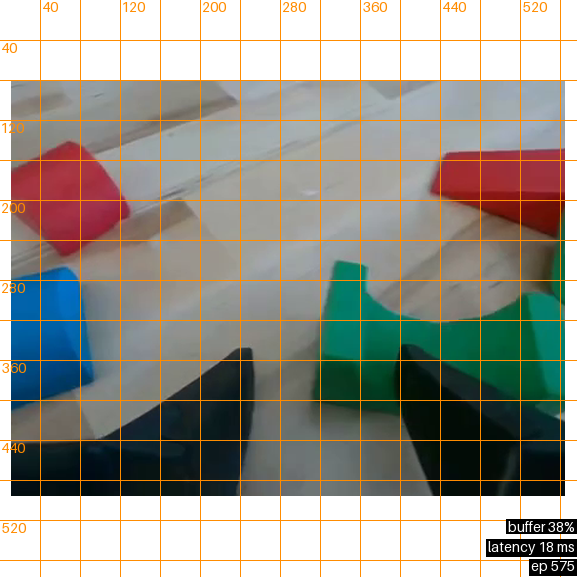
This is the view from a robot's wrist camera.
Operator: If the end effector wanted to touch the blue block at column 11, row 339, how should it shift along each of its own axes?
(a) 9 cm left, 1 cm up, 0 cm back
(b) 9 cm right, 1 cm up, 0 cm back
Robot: (a) 9 cm left, 1 cm up, 0 cm back
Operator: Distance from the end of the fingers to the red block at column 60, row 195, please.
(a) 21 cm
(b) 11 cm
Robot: (b) 11 cm
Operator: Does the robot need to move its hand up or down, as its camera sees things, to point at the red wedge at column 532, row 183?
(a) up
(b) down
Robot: (a) up
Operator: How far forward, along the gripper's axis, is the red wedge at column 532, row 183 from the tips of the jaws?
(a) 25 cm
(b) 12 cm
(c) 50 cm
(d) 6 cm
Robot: (d) 6 cm
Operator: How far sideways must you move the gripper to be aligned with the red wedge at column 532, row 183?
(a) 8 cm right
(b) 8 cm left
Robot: (a) 8 cm right
